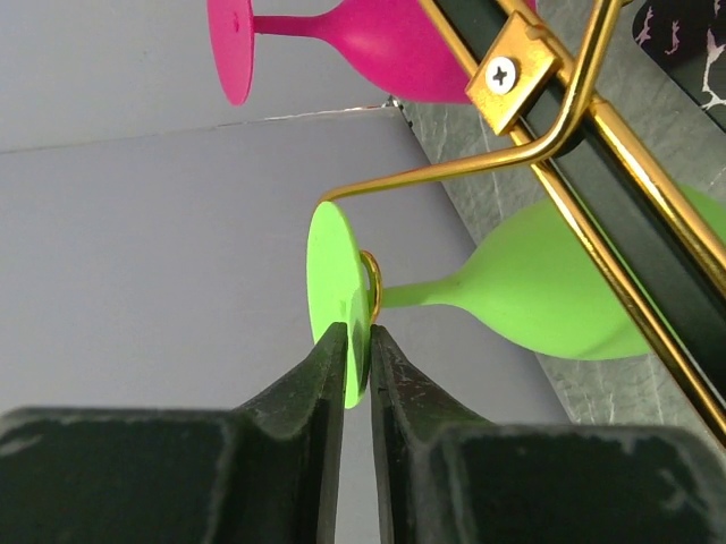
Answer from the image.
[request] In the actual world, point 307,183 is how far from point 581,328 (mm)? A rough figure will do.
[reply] 414
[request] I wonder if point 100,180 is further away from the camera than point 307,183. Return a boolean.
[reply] false
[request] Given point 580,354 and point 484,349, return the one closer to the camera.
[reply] point 580,354
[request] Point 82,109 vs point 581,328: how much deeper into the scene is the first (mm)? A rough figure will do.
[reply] 265
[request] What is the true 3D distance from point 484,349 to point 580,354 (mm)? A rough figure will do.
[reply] 343
